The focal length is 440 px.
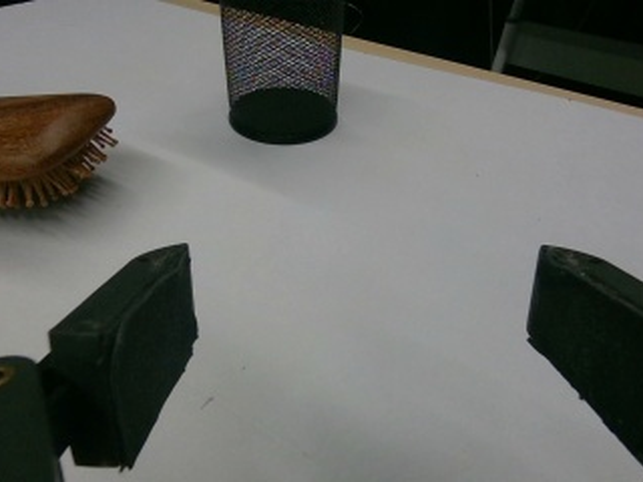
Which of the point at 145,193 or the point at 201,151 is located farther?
the point at 201,151

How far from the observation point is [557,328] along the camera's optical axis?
3.53 inches

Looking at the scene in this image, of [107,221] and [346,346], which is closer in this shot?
[346,346]

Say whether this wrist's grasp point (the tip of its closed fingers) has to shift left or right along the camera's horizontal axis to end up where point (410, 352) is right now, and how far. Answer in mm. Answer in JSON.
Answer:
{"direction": "right", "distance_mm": 29}

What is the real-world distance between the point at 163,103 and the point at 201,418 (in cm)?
26.9

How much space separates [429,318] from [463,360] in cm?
2.4

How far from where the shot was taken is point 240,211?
0.832 feet

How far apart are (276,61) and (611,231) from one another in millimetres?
227

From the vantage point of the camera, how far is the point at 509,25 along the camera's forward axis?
1484 mm

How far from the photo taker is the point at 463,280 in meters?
0.221

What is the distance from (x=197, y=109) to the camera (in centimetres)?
34.4

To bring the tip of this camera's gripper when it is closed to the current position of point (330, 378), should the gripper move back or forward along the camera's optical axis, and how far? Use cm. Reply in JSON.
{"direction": "forward", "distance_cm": 6.5}

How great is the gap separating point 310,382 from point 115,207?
15.7cm

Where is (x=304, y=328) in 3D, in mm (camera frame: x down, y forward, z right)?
(39, 196, -8)

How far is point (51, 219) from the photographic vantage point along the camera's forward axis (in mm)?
241

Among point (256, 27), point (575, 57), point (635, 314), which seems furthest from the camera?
point (575, 57)

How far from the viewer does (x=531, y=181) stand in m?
0.291

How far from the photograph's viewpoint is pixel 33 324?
0.624 feet

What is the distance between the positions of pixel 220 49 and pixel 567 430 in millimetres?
433

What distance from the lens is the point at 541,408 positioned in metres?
0.172

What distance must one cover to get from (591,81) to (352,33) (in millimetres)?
1040

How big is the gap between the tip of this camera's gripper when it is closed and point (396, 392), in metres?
0.085

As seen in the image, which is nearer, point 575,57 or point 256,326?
point 256,326

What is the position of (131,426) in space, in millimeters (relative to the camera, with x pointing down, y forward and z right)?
(29, 67, -29)

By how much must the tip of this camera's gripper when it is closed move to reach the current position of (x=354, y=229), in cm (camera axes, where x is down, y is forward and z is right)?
(-1.3, 13.4, 0.9)

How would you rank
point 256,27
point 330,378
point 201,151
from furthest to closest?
point 201,151 → point 256,27 → point 330,378

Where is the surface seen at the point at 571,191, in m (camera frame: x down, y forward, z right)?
(-0.032, 0.284, 0.163)
